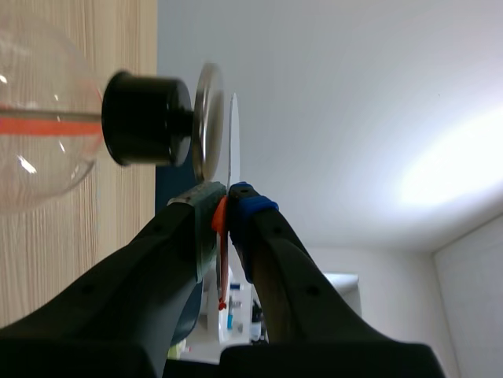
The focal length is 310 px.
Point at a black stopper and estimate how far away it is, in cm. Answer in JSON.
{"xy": [147, 116], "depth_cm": 11.4}
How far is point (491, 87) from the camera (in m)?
1.121
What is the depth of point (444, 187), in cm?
177.5
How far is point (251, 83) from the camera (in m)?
1.121
